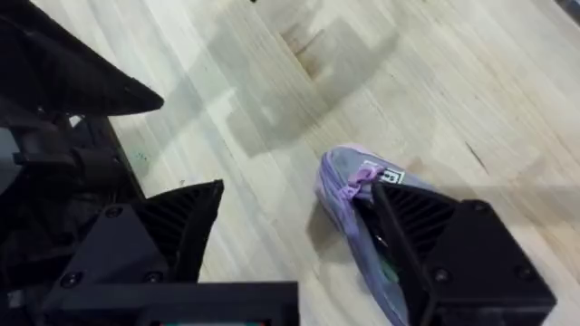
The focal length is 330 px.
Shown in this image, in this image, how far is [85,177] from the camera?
424mm

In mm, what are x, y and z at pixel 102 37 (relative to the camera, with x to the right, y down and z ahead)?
(-305, -194, 529)

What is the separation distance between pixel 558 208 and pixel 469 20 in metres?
0.20

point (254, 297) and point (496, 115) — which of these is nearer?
point (254, 297)

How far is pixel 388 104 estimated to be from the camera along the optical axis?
36.1 centimetres

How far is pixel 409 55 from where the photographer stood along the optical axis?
1.170ft

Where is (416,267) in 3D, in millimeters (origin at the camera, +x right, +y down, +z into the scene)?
(43, 38, 115)

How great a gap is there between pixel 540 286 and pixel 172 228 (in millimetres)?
131

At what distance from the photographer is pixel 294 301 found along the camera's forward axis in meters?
0.09

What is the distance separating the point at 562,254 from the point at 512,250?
0.823ft

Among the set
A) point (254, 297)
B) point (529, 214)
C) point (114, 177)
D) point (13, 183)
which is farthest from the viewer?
point (114, 177)

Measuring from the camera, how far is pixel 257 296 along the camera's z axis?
0.09m

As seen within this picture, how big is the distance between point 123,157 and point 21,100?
30.7cm

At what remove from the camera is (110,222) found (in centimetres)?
13.3

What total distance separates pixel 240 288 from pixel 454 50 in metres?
0.34

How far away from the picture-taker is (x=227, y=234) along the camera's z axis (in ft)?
1.39

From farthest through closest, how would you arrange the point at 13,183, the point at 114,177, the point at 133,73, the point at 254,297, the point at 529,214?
the point at 133,73 → the point at 114,177 → the point at 13,183 → the point at 529,214 → the point at 254,297

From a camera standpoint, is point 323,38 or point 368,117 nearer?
point 368,117

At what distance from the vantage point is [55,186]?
0.40 metres

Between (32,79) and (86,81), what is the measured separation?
27 mm

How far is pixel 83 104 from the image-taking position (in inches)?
8.29

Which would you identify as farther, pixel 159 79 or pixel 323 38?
pixel 159 79

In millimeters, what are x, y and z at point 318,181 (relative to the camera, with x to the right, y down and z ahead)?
(28, 26, 370)
